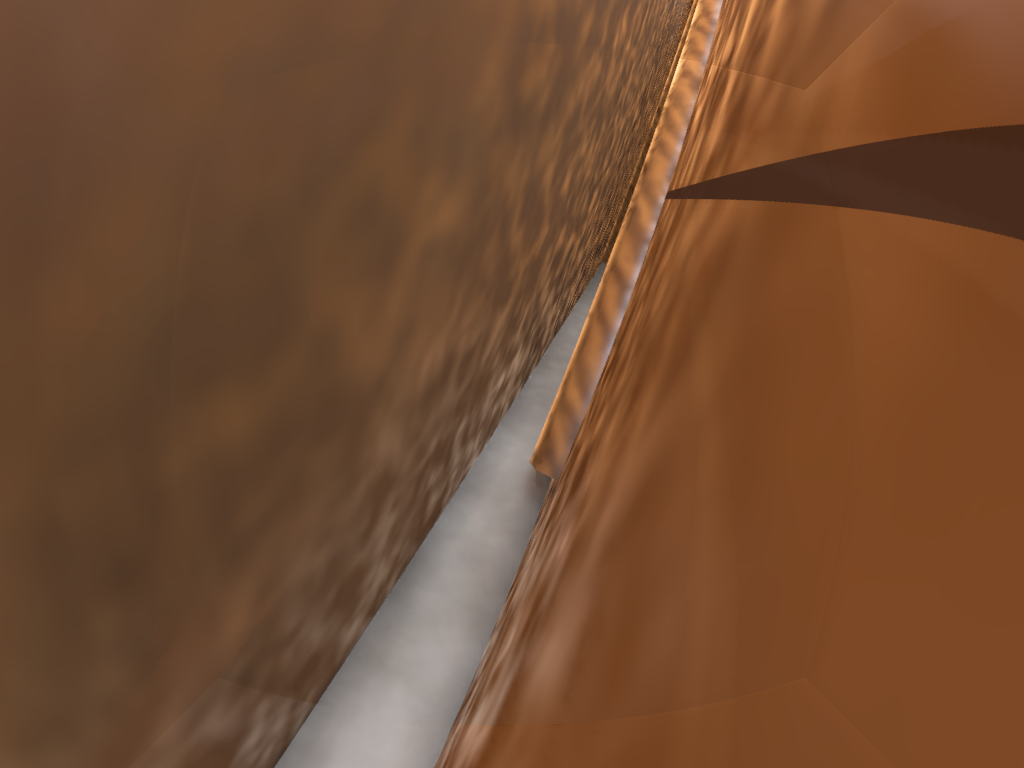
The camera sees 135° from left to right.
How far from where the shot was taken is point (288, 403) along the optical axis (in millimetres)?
148

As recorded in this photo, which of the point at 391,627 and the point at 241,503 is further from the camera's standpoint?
the point at 391,627

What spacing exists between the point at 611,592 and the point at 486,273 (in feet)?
0.925

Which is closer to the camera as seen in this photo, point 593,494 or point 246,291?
point 246,291

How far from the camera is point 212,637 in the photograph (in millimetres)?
131

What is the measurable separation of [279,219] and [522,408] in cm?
73.9

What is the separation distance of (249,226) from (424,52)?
0.096m

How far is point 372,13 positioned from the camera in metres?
0.094

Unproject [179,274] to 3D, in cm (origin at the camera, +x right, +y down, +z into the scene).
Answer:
(-8.0, -2.6, 8.1)

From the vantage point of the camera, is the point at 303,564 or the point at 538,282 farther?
the point at 538,282

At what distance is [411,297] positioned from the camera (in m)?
0.220

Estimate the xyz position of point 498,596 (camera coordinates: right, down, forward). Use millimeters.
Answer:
(-16, 248, 465)

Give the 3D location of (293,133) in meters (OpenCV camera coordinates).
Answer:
(-0.060, -0.069, 0.096)

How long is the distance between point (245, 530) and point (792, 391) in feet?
0.587

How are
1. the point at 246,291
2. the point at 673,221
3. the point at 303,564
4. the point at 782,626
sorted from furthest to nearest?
the point at 673,221
the point at 303,564
the point at 246,291
the point at 782,626

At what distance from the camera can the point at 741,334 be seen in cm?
7.3

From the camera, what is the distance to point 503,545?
0.535m

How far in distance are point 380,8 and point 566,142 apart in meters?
0.351

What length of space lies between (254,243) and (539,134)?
27.7 cm

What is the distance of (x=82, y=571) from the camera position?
0.066 m

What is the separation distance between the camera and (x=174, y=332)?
85 millimetres

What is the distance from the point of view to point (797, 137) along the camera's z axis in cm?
6.5

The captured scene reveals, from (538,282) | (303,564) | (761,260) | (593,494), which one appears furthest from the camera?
(538,282)
